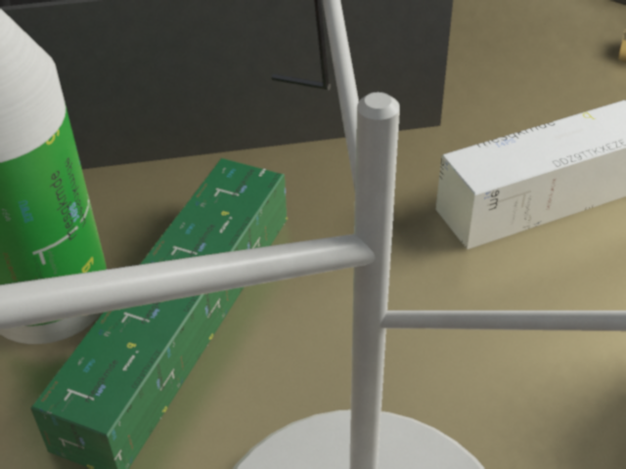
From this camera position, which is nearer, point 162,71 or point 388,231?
point 388,231

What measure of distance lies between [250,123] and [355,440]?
11.98 inches

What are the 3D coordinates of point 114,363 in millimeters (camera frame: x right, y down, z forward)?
(-94, 62, 434)

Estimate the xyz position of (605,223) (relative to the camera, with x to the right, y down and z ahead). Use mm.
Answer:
(177, -7, 553)

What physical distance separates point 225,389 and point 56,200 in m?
0.128

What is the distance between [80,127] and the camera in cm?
57.4

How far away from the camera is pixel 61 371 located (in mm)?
431

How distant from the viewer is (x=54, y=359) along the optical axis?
0.485 m

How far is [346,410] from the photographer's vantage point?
0.444 m

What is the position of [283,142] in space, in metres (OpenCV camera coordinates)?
(-0.020, -0.062, 0.610)

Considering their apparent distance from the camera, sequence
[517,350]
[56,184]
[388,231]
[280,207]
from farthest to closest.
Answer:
1. [280,207]
2. [517,350]
3. [56,184]
4. [388,231]

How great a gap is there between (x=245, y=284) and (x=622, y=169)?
37.7 centimetres

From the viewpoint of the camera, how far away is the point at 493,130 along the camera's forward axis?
0.619 meters

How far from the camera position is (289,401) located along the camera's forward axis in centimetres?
46.4

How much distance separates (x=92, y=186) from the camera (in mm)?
585

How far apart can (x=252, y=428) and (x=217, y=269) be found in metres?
0.241

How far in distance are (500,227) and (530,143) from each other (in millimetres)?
53

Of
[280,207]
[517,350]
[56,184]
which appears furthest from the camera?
[280,207]

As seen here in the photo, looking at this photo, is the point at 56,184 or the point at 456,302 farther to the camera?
the point at 456,302

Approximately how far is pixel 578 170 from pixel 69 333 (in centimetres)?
30.3

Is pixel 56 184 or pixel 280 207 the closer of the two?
pixel 56 184

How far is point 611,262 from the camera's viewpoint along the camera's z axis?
52.9 cm

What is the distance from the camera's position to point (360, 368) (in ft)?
0.996
